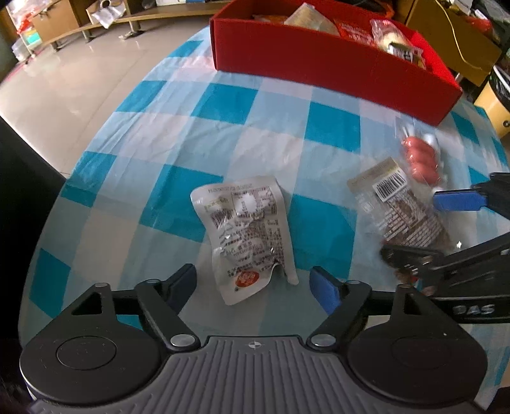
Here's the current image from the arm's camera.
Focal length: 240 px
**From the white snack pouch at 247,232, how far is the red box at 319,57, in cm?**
Roughly 18.6 cm

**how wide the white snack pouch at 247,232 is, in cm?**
Roughly 5.7 cm

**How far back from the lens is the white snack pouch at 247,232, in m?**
Roughly 0.165 m

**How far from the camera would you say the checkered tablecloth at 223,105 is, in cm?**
Roughly 21.6 cm

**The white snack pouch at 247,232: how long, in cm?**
Roughly 8.2 cm

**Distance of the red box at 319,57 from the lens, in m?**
Roughly 0.195 m

